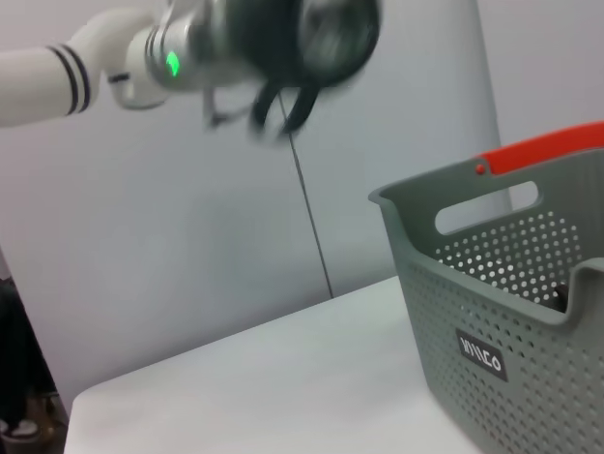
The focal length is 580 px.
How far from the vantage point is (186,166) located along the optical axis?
0.79 metres

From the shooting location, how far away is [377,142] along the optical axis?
85.2 centimetres

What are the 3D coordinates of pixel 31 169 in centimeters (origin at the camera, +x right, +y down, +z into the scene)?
(-34.1, -7.2, 74.9)

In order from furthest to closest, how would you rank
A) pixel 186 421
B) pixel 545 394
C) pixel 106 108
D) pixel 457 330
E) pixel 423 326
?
pixel 106 108 > pixel 186 421 > pixel 423 326 > pixel 457 330 > pixel 545 394

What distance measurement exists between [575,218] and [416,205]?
6.75 inches

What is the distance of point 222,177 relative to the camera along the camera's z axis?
807mm

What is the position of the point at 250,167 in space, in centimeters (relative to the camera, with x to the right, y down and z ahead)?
(-7.1, -8.2, 81.4)

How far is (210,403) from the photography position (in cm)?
64.5

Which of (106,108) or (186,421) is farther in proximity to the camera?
(106,108)

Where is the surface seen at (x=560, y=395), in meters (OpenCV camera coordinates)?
(0.139, 0.090, 0.315)

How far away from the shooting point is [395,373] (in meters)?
0.60

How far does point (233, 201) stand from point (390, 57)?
11.92 inches

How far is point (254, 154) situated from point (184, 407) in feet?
1.13

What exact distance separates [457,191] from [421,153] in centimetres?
31.6

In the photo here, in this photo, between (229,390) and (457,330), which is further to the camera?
(229,390)

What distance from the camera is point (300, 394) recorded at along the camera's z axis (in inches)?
24.04

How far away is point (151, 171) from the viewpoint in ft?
2.57

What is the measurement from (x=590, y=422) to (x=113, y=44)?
481mm

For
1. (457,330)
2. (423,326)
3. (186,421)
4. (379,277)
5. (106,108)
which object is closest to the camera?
(457,330)

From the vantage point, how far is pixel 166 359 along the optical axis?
2.616 feet

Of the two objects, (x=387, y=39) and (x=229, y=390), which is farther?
(x=387, y=39)

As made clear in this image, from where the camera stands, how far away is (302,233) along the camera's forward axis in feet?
2.78

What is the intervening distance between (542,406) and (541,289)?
0.28 meters
